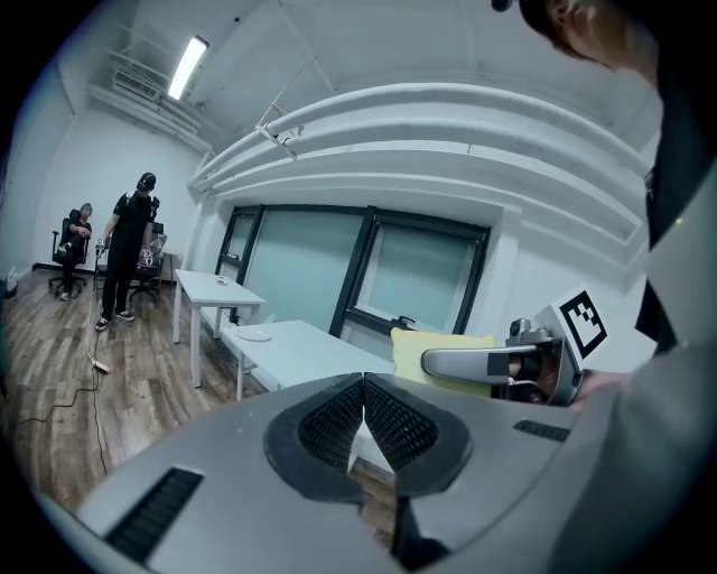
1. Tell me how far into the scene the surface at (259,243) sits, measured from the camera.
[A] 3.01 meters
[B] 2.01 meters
[B] 2.01 meters
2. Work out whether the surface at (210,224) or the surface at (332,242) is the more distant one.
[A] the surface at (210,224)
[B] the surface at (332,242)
[A] the surface at (210,224)
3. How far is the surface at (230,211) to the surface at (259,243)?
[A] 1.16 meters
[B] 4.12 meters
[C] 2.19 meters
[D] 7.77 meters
[A] 1.16 meters
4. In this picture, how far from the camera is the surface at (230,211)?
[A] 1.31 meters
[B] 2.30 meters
[B] 2.30 meters
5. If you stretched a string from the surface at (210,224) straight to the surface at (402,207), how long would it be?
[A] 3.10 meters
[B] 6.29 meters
[A] 3.10 meters
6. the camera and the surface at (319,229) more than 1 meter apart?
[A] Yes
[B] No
[A] Yes
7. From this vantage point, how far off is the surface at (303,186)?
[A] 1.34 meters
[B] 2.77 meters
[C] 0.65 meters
[A] 1.34 meters
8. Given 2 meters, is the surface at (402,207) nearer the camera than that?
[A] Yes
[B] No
[A] Yes
